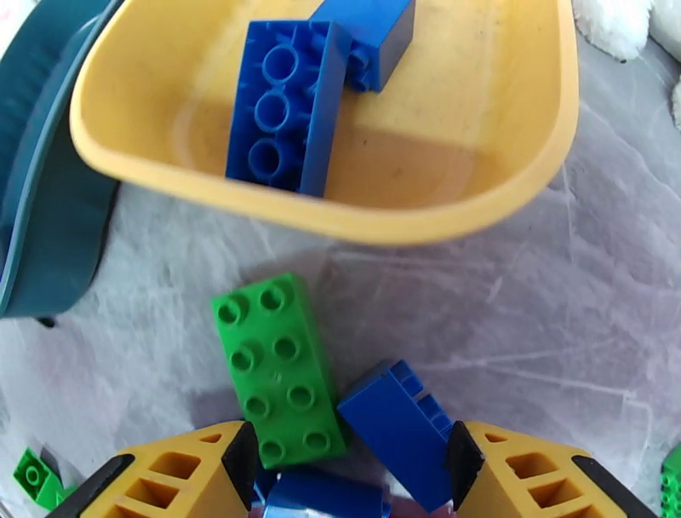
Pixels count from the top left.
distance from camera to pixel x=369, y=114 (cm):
13.8
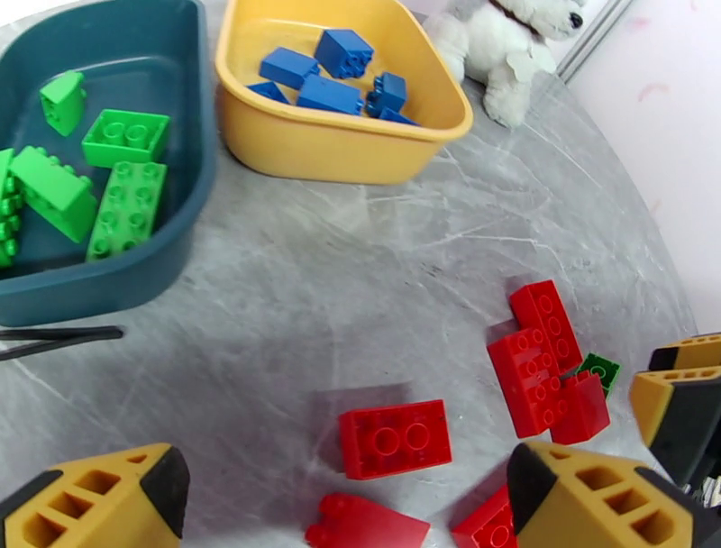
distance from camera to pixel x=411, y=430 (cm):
16.6
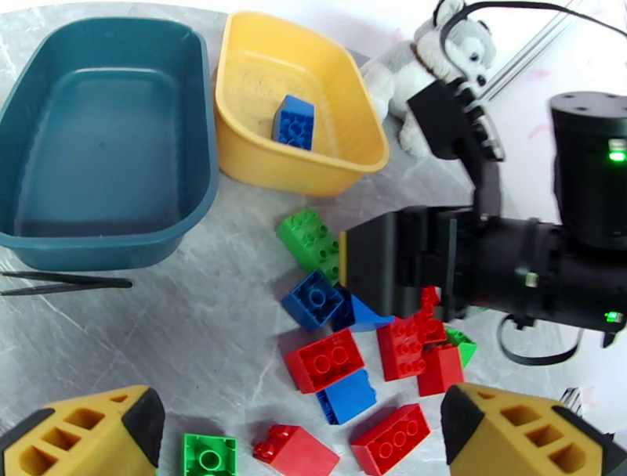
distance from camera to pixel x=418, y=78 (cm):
35.7
